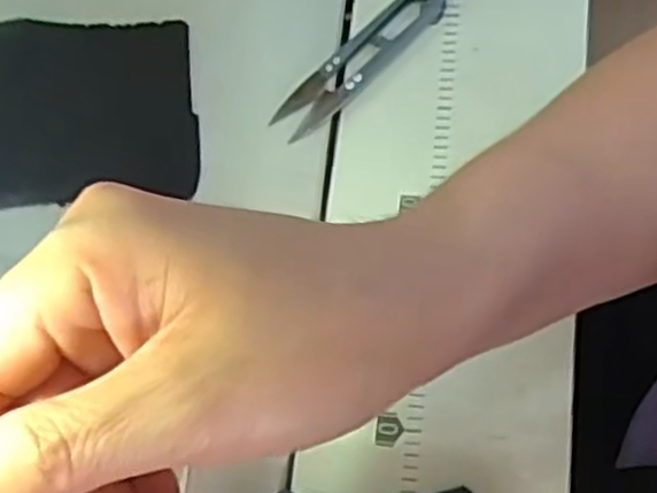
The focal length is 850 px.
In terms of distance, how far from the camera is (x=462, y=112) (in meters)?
0.40

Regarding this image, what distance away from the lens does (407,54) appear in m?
0.40

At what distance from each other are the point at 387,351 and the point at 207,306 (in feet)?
0.13

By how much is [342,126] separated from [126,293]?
0.23m

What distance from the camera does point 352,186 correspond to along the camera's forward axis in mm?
388

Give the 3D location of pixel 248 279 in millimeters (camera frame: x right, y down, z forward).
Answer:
(-16, 7, 177)

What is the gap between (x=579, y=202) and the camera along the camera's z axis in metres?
0.23

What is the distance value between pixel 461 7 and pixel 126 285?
0.28 m

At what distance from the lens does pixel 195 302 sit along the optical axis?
17.5 cm

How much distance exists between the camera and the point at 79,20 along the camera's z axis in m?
0.42

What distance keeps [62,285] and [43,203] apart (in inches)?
9.06

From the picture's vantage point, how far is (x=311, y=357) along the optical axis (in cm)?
17.6

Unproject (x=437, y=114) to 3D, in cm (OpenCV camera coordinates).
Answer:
(5.1, -6.1, 39.4)

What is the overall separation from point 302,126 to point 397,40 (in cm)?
6.0

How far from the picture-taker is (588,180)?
23.7 centimetres

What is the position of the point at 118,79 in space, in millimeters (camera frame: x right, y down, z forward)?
(-96, -76, 405)

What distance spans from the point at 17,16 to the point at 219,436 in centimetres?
31.3

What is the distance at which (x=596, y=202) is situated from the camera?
0.24 meters
